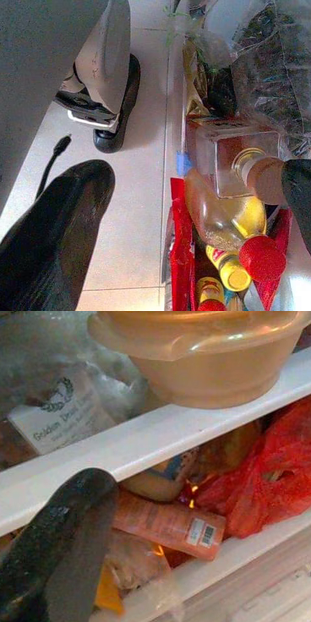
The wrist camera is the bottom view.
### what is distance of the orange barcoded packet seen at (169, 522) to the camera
Roughly 0.352 m.

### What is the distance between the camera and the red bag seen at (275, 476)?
Roughly 0.347 m.

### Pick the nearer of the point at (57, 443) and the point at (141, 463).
The point at (141, 463).

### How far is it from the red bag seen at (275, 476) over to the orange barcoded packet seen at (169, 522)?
Roughly 0.121 m.

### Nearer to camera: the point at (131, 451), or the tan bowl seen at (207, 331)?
The tan bowl seen at (207, 331).

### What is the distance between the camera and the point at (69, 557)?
Roughly 0.068 m.

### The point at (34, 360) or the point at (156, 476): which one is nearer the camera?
The point at (34, 360).

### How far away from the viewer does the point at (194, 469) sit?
Roughly 0.384 m.

